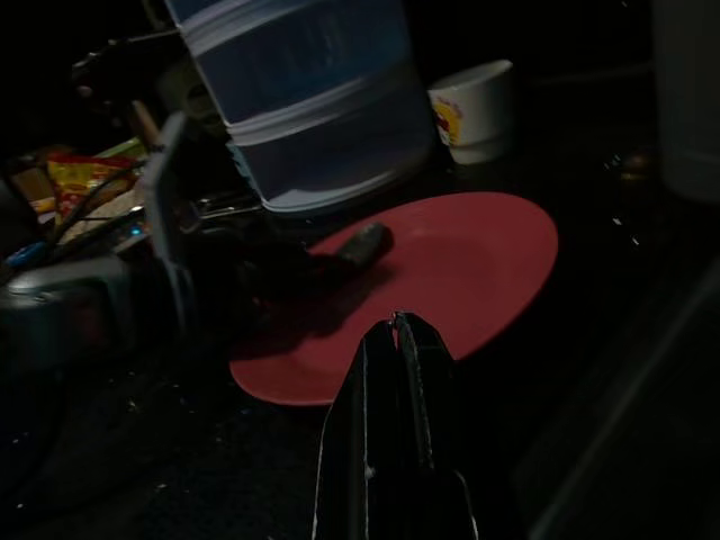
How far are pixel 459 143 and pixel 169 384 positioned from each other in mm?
351

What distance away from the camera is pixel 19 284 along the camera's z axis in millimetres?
242

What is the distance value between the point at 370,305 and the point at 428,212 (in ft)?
0.363

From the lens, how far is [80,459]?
29.0 cm

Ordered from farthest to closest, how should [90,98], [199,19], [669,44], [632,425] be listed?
1. [90,98]
2. [199,19]
3. [669,44]
4. [632,425]

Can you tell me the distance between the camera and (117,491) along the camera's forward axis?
0.836 ft

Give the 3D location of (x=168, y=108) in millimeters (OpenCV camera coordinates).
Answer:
(-308, -239, 735)

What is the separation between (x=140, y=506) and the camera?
0.239 meters

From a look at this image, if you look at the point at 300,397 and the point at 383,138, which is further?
the point at 383,138

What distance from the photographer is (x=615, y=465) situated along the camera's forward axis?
0.189 meters

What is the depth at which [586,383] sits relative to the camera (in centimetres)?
20.8

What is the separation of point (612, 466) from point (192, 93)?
0.728 metres

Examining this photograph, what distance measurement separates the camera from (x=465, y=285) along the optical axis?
0.282 m

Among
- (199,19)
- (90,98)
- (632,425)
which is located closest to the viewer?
(632,425)

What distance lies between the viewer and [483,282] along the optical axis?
0.904 ft

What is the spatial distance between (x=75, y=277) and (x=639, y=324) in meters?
0.300

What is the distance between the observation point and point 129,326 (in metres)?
0.259

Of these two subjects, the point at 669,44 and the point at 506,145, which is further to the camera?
the point at 506,145

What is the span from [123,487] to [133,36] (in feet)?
2.177

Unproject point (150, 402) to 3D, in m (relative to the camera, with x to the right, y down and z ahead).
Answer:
(-0.146, 0.102, 0.316)

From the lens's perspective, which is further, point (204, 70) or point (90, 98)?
point (90, 98)

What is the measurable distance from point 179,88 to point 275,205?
0.312m

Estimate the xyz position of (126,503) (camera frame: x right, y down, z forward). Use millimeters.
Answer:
(-126, 135, 244)
